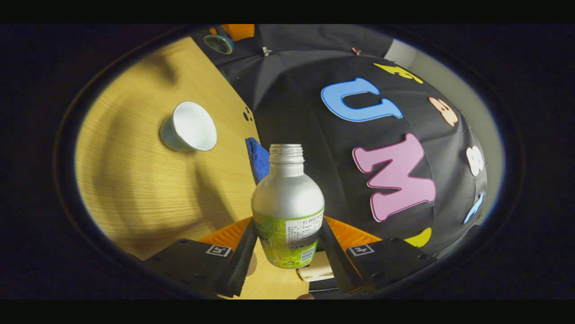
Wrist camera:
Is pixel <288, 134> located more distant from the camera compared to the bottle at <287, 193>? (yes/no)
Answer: Yes
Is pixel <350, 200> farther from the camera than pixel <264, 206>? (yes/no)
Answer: Yes
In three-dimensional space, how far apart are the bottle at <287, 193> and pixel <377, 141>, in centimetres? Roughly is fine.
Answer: 52 cm
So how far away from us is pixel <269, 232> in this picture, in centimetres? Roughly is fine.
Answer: 10 cm
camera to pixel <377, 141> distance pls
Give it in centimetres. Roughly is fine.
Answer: 47 cm
